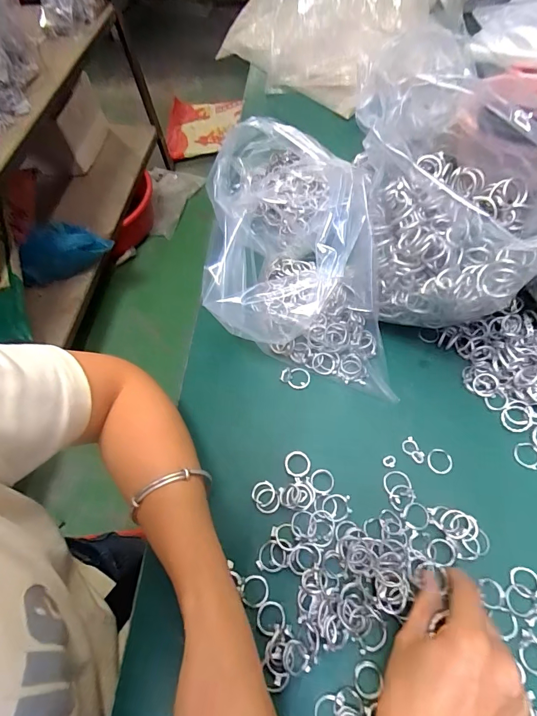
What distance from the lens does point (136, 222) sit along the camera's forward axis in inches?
54.06

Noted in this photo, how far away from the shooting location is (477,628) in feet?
0.71

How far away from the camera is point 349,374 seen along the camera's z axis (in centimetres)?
38.1

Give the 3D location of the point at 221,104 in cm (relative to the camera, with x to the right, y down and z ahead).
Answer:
(-22.3, -119.8, 183.8)

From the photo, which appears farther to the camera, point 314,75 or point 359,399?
point 314,75

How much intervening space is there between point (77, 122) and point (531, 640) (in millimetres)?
1621

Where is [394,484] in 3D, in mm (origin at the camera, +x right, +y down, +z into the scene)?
(107, 107, 329)

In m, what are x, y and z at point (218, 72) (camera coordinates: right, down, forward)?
(-0.252, -1.427, 1.947)

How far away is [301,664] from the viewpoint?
27.2 centimetres

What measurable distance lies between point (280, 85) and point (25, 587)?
2.357 ft

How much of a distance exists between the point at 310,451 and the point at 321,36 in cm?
58.7

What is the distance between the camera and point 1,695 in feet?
0.61

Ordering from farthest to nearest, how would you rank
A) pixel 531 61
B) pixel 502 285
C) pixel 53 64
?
pixel 53 64
pixel 531 61
pixel 502 285

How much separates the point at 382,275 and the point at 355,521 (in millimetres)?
205

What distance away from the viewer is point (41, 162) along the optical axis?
1.24 meters

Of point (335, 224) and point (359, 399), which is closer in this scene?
point (335, 224)

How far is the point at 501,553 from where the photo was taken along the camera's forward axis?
0.30 m

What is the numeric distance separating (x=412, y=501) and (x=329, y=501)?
0.224ft

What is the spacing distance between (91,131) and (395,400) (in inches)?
57.57

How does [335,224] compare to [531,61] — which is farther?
[531,61]

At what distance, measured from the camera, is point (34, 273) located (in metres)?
1.16

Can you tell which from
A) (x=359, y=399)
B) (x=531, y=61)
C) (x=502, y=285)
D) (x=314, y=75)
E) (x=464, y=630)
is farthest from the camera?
(x=314, y=75)

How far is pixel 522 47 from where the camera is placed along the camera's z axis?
0.46 metres
